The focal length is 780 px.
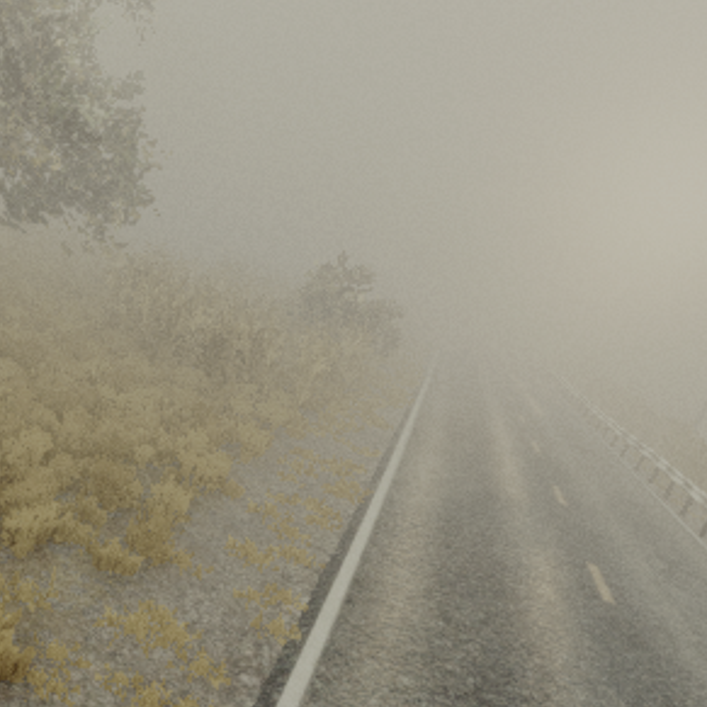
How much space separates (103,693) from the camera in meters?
5.51

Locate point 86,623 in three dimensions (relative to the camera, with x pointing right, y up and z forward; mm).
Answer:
(-2355, -2395, 6365)

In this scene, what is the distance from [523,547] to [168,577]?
23.6ft

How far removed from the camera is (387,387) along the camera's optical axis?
1073 inches

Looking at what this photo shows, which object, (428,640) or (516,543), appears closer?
(428,640)

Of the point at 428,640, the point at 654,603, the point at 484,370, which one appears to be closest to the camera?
the point at 428,640

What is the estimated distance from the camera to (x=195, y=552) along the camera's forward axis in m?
8.72

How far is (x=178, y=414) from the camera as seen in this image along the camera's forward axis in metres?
14.1

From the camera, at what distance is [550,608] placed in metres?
10.8

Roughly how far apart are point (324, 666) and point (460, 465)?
11452 millimetres

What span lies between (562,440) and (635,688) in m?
19.5

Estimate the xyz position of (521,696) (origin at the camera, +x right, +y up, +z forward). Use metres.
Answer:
(1.66, -3.46, 7.87)

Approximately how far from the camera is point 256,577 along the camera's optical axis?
874cm

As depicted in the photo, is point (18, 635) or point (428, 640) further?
point (428, 640)

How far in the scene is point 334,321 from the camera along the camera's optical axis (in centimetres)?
2815

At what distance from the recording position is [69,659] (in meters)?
5.67

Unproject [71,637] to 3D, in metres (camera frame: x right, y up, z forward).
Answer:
(-2.38, -2.42, 6.06)

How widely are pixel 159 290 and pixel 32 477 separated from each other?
11.9 m

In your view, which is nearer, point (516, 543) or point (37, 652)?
point (37, 652)

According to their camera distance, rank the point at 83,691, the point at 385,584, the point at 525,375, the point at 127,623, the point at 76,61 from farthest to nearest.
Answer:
the point at 525,375 > the point at 76,61 > the point at 385,584 > the point at 127,623 > the point at 83,691
